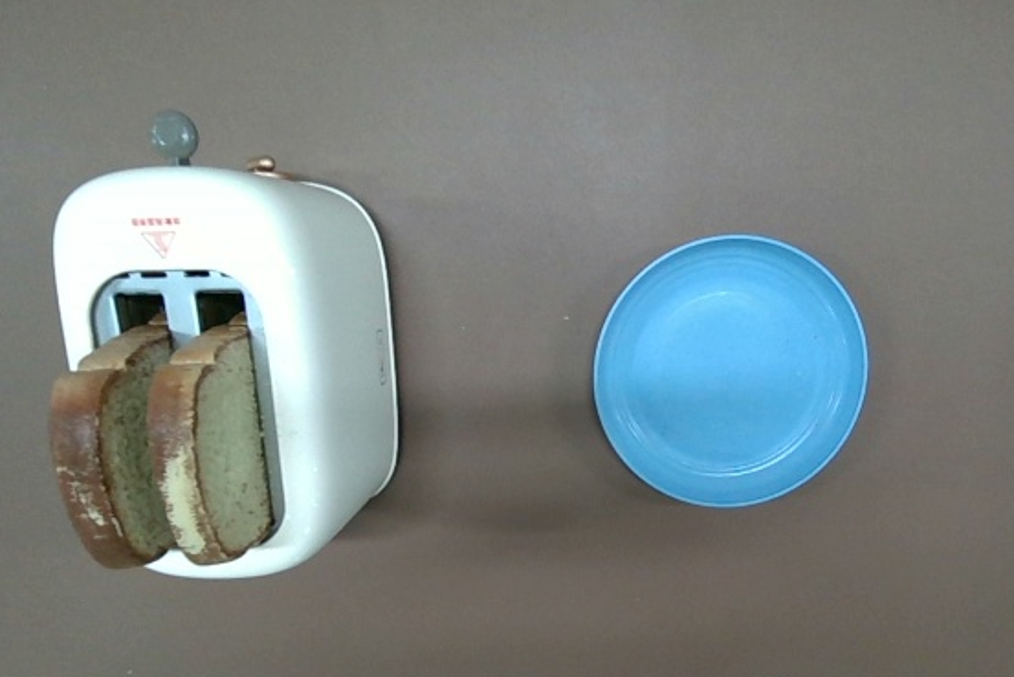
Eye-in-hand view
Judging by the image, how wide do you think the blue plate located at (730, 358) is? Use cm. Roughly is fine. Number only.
20
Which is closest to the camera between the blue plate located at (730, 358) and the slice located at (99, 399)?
slice
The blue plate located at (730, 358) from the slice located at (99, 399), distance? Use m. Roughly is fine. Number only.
0.39
